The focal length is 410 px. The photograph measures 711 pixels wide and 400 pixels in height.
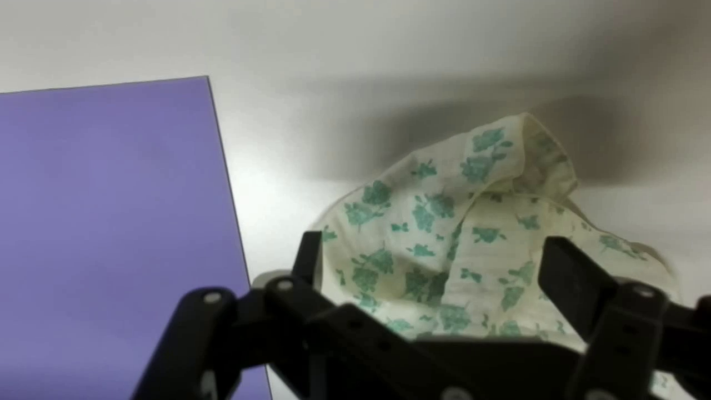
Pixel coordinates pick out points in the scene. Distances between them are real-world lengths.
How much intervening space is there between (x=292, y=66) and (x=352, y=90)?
0.030 metres

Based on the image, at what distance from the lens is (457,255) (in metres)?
0.186

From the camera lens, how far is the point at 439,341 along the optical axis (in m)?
0.096

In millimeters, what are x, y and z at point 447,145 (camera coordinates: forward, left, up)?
(190, -42, 27)

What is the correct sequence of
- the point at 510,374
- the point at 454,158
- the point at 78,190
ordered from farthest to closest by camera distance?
the point at 78,190
the point at 454,158
the point at 510,374

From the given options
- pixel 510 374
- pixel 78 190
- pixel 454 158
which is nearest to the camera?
pixel 510 374

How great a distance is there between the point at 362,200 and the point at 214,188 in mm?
76

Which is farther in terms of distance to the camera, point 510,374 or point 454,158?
point 454,158

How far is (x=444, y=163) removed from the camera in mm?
188

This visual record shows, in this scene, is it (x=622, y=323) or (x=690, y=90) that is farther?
(x=690, y=90)

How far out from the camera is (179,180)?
0.206 m

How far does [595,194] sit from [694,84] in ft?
0.218

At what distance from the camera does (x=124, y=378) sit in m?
0.240

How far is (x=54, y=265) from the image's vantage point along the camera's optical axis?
0.220 m

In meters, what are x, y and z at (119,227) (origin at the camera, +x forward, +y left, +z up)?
(0.213, 0.124, -0.013)

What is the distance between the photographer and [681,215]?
21.3cm

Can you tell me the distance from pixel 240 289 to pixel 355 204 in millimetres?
82

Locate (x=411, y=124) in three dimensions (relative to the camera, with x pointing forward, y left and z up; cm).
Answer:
(19.9, -2.6, 3.8)

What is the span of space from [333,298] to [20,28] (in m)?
0.189

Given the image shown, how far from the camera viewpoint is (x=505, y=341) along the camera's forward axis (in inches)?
3.80

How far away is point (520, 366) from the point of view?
0.088m

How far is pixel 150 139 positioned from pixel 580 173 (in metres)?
0.215
